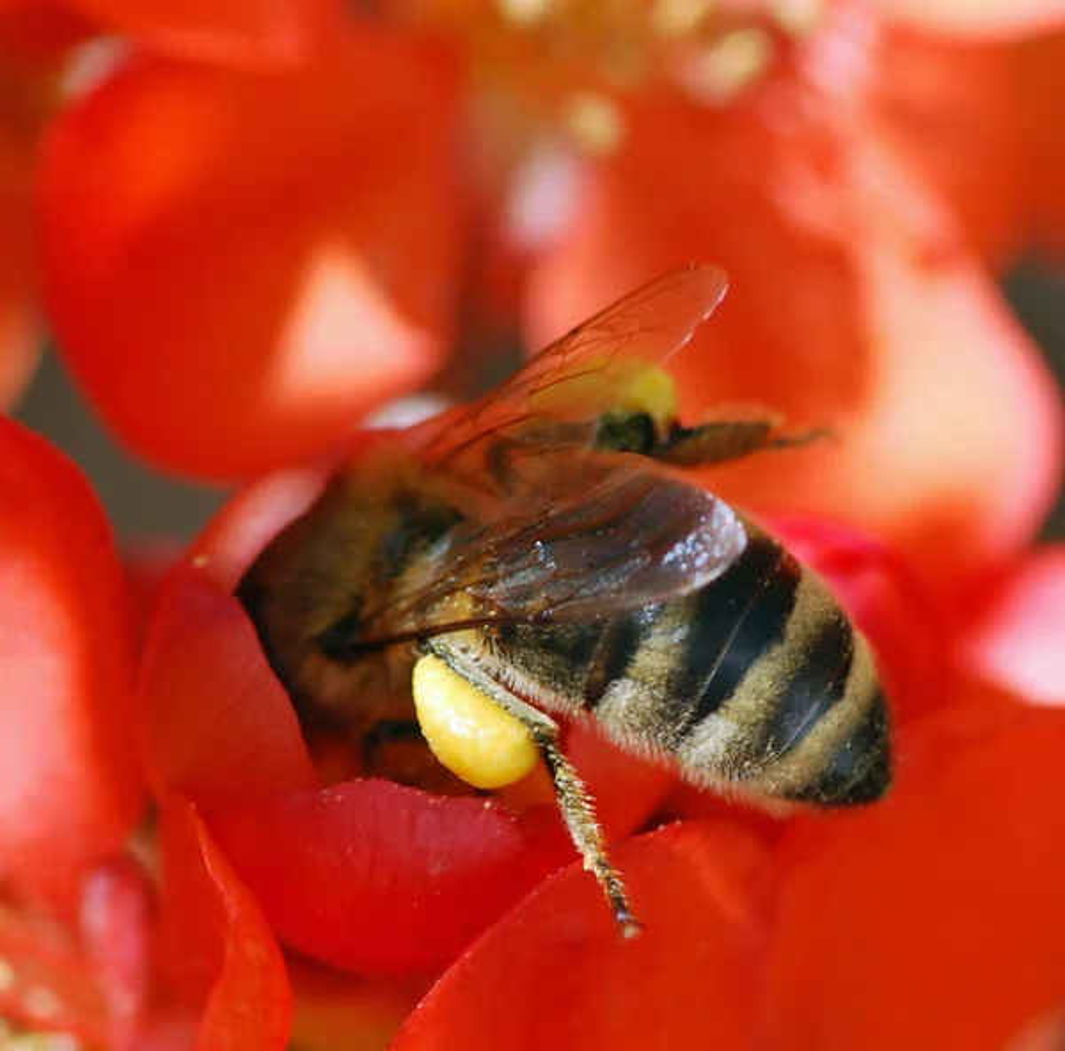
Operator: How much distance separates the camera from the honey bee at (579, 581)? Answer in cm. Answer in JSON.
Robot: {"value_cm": 4.8}
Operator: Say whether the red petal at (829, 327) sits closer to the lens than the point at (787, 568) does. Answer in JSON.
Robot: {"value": false}
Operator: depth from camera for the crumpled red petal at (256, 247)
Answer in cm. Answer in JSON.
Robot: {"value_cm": 6.7}
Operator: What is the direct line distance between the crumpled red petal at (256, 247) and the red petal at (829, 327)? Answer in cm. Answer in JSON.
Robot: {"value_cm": 1.4}
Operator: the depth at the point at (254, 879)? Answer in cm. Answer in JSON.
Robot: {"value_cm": 4.9}
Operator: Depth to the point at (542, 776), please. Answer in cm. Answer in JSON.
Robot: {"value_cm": 5.2}
